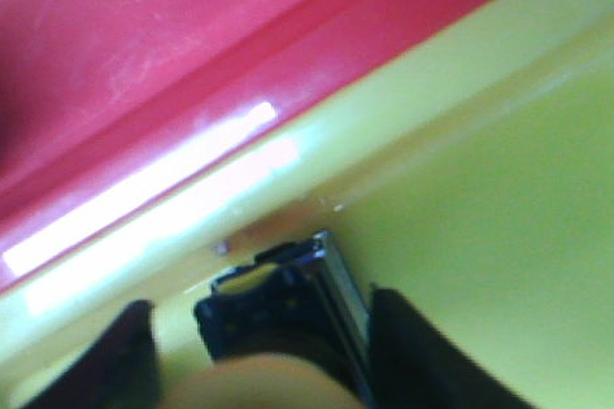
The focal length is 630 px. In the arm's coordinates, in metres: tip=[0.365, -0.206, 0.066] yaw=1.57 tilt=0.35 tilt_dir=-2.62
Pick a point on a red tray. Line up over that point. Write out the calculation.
Red tray: at (107, 24)
Where the gripper would land: (268, 344)
Error right in the image ≈ -0.045 m
Error up in the image ≈ 0.068 m
Image right, in the arm's axes = (cos(yaw), sin(yaw)) = (cos(1.57), sin(1.57)) = (0.001, 1.000)
Image up, in the arm's axes = (-sin(yaw), cos(yaw)) = (-1.000, 0.001)
Move = error right × image right + error up × image up = -0.045 × (0.001, 1.000) + 0.068 × (-1.000, 0.001) = (-0.068, -0.045) m
Target = tip + move = (0.365, -0.206) + (-0.068, -0.045) = (0.297, -0.251) m
Length of the move = √((-0.068)² + (-0.045)²) = 0.082 m
Lined up before moving (within 0.02 m)? 0.082 ≥ 0.02, so no
